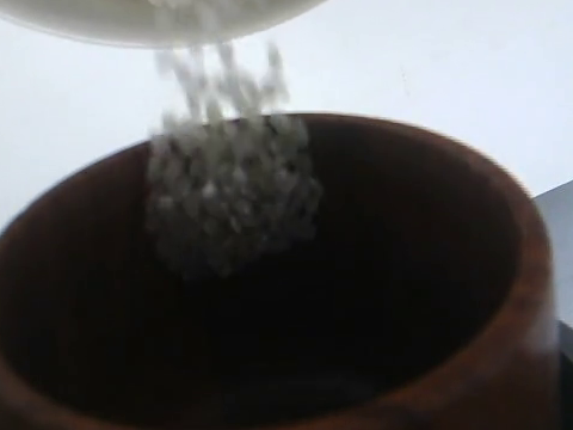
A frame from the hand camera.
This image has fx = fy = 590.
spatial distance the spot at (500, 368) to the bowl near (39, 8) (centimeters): 11.5
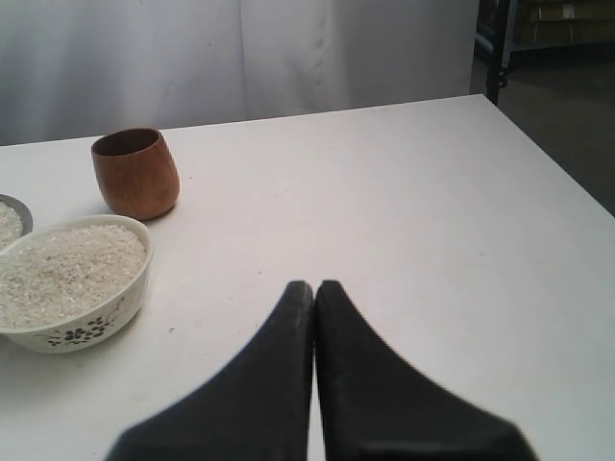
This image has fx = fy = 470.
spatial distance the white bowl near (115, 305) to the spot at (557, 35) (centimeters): 273.2
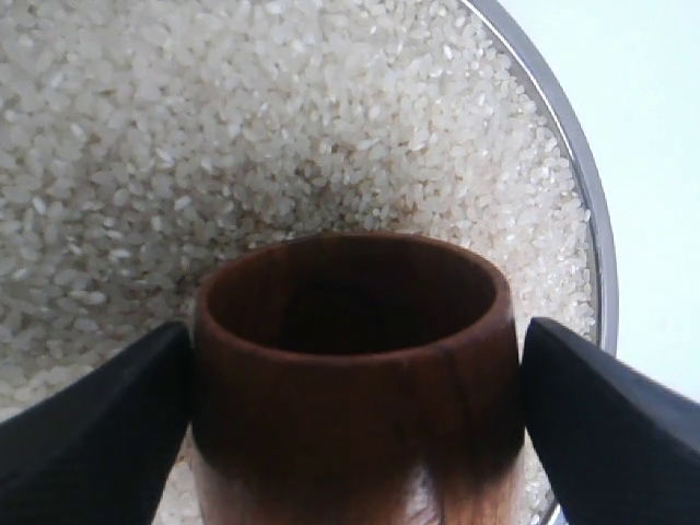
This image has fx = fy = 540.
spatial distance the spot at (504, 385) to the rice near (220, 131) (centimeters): 8.4
